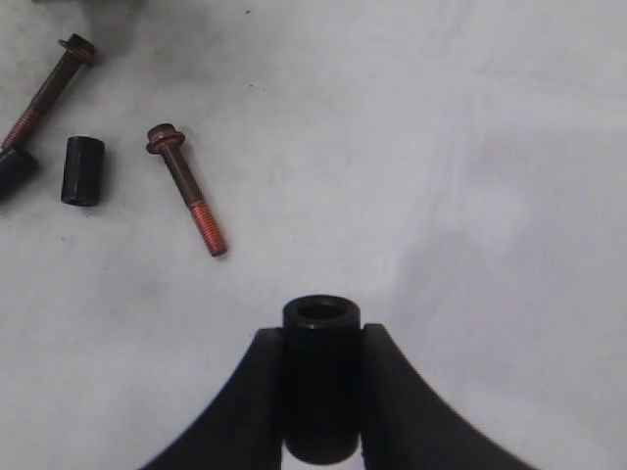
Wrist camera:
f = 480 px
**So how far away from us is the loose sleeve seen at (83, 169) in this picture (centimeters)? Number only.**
24.4

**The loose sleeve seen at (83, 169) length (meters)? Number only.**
0.036

